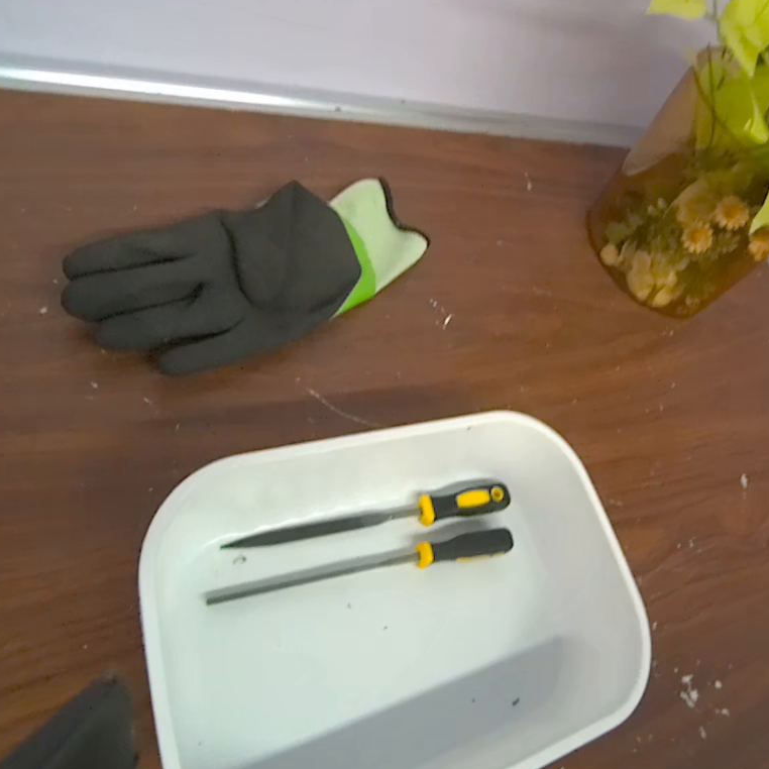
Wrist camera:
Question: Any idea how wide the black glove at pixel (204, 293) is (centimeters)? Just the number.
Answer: 9.5

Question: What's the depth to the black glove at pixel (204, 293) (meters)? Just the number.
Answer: 0.411

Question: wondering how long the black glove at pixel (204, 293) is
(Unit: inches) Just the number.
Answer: 6.7

